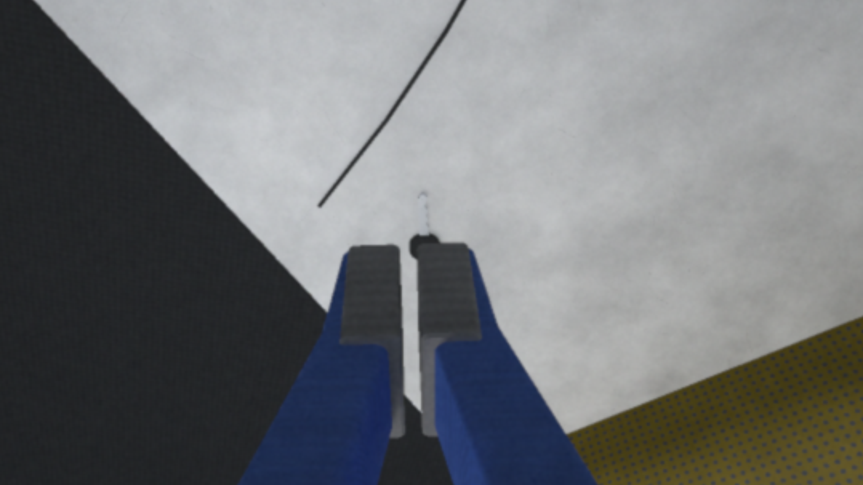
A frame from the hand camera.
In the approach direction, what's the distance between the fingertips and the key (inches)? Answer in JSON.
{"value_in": 11.0}

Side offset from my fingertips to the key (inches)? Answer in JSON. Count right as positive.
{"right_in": 0.5}

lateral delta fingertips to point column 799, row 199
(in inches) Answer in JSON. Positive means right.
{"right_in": 10.6}

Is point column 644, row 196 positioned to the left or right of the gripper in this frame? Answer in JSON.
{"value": "right"}

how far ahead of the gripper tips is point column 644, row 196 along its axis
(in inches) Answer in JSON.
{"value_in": 11.0}

